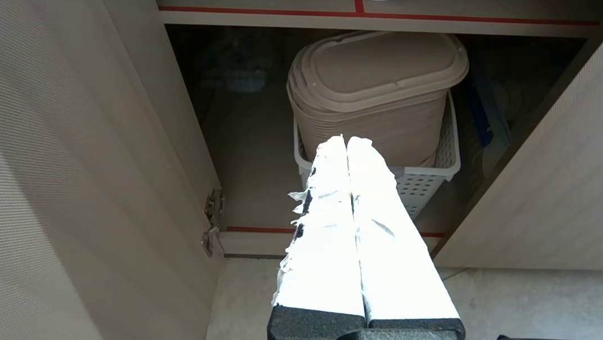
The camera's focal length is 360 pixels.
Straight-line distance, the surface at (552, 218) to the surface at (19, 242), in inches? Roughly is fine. 24 in.
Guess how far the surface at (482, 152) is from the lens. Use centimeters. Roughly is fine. 61 cm.
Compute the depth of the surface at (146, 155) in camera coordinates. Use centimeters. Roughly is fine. 39 cm.
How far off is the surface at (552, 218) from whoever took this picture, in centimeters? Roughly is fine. 52 cm.
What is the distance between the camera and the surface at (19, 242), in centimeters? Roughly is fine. 24 cm.
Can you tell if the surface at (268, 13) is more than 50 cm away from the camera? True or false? False.
